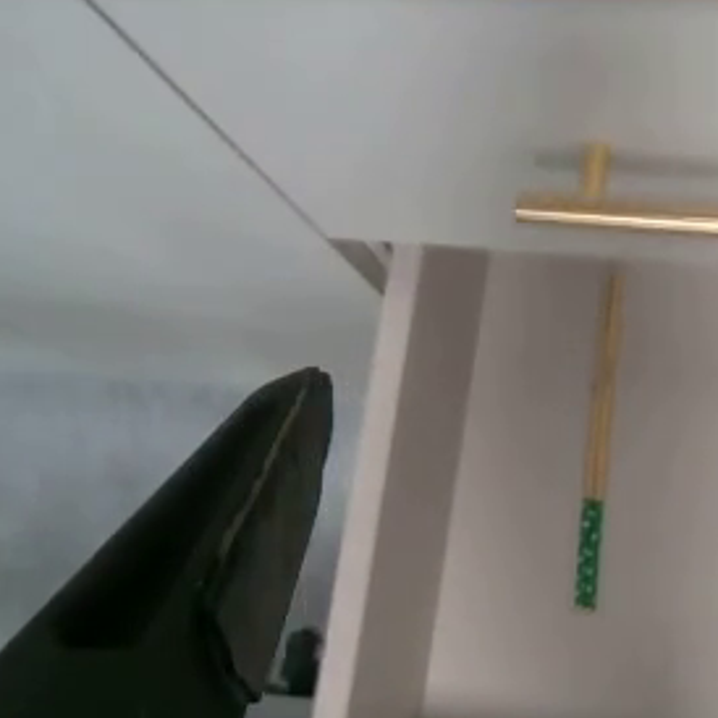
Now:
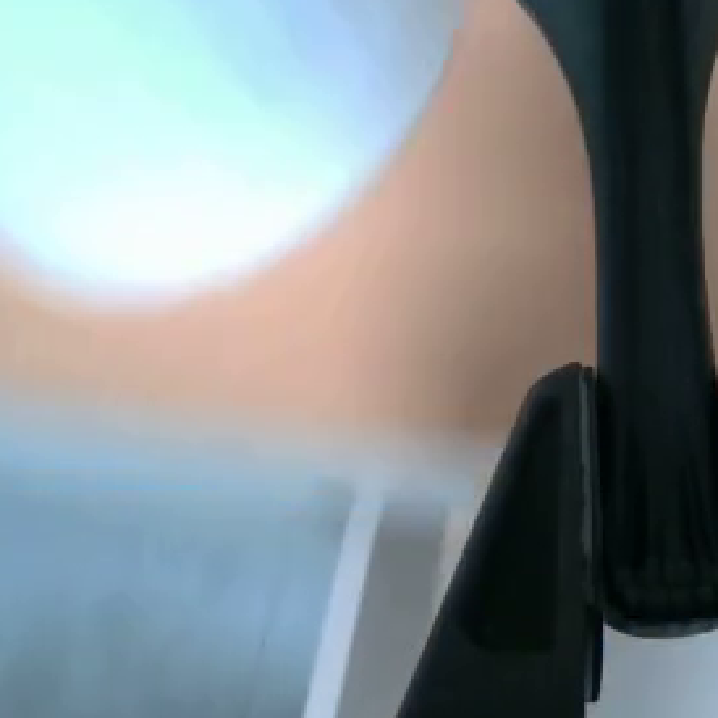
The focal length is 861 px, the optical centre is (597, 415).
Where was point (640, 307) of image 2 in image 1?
moved
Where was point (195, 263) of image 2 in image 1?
out of view
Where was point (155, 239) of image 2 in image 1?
out of view
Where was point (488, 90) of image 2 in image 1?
out of view
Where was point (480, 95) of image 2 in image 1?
out of view
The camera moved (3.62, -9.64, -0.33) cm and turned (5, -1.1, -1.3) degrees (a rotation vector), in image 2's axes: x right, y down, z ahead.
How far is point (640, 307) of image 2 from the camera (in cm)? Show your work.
In image 1: it moved, so can't triangulate
Depth ≈ 14.1 cm
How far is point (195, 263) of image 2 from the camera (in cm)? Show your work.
In image 1: out of view, so can't triangulate
Depth ≈ 22.5 cm
